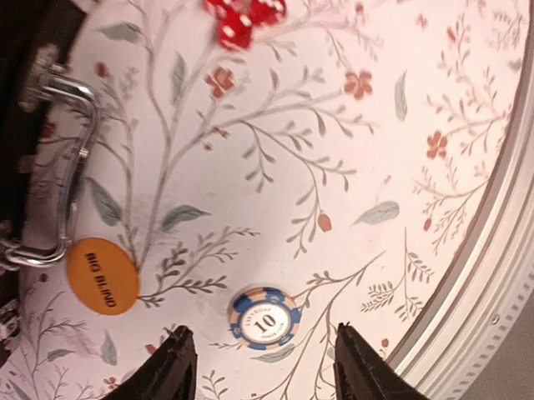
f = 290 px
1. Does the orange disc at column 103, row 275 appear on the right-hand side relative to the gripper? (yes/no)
no
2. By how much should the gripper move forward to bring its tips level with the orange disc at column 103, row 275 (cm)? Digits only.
4.5
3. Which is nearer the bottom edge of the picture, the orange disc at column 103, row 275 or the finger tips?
the finger tips
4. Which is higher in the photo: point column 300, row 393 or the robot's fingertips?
the robot's fingertips
